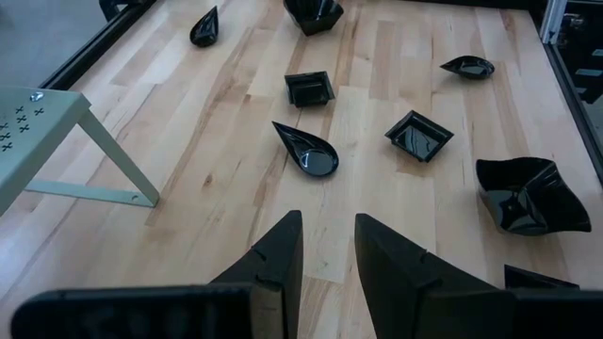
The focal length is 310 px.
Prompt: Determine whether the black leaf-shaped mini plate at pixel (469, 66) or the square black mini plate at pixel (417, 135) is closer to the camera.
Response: Going with the square black mini plate.

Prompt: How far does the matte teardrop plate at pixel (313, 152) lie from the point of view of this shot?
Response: Estimated at 365 millimeters.

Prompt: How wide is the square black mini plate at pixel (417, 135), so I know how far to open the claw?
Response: I'd say 59 millimeters.

